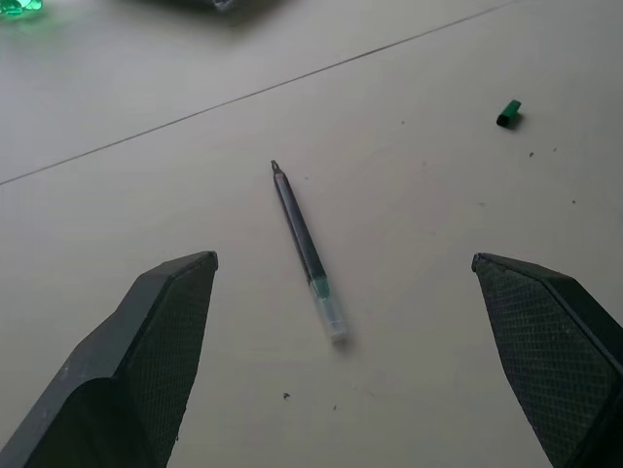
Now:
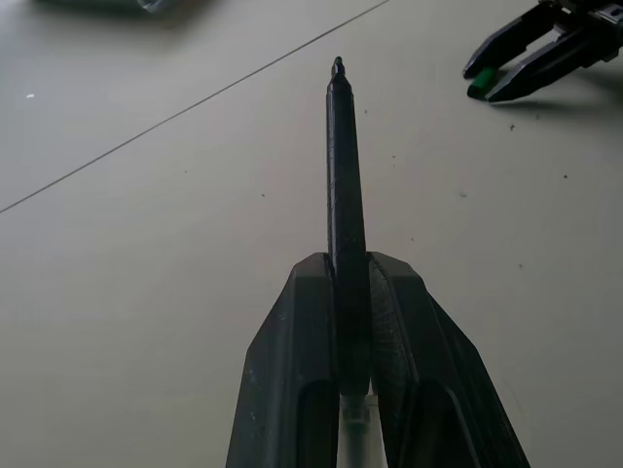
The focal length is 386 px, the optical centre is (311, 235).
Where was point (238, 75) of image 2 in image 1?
[292, 76]
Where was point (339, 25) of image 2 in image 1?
[386, 47]
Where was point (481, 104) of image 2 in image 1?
[507, 132]
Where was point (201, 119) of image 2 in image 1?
[257, 109]
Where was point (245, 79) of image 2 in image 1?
[299, 80]
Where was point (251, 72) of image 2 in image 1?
[304, 75]
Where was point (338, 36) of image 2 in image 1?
[384, 56]
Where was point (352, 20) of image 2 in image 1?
[399, 45]
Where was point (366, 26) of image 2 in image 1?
[411, 51]
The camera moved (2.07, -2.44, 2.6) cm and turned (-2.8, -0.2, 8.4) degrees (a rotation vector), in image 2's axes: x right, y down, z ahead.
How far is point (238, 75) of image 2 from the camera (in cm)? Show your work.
Match in image 1: (292, 76)
Lens distortion: small
Without the rotation = (292, 76) rotated by (2.8, 0.2, -8.4) degrees = (268, 58)
Shift in x = 268 - 238 = 30 px
Pixels from centre = 268 - 311 = -43 px
Depth = (focal length * move right - pixels from centre * move ahead) / shift = (386 * 2.07 - (-43) * 2.6) / 30 = (799.02 - (-111.8)) / 30 = 910.82 / 30 = 30.4 cm
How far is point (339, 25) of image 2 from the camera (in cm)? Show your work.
Match in image 1: (386, 47)
Lens distortion: small
Without the rotation = (386, 47) rotated by (2.8, 0.2, -8.4) degrees = (359, 14)
Shift in x = 359 - 339 = 20 px
Pixels from centre = 359 - 311 = 48 px
Depth = (focal length * move right - pixels from centre * move ahead) / shift = (386 * 2.07 - 48 * 2.6) / 20 = (799.02 - 124.8) / 20 = 674.22 / 20 = 33.7 cm
